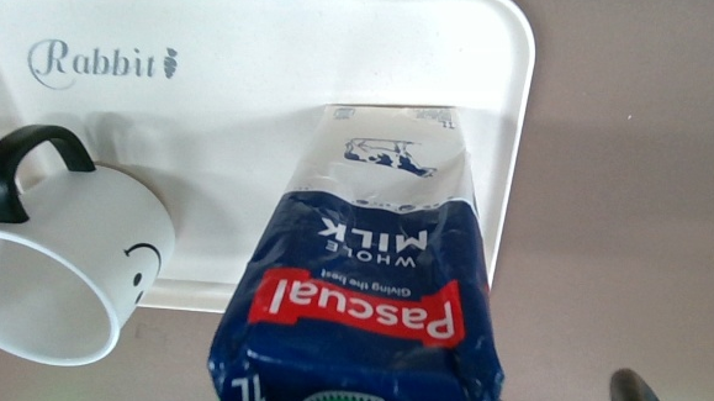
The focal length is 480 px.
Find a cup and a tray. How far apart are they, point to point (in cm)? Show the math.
Cup: at (86, 239), depth: about 24.8 cm
Tray: at (192, 84), depth: about 26.8 cm
Offset in the image plane: about 10.0 cm
Depth offset = 26.8 - 24.8 = 2.0 cm
Total distance = sqrt(offset in the image plane^2 + depth offset^2) = sqrt(10.0^2 + 2.0^2) = 10.2 cm
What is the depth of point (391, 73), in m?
0.256
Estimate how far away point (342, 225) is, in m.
0.154
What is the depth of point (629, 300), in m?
0.340
